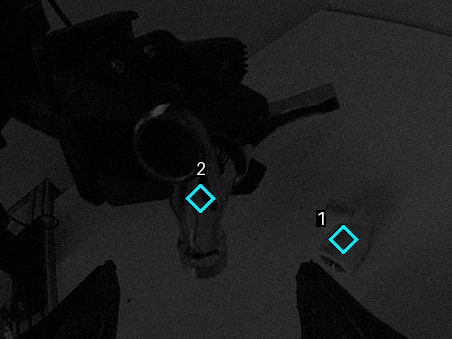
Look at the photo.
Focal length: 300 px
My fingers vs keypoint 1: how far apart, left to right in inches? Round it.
Maybe 4 inches to the right.
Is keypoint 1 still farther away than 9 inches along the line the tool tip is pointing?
Nope
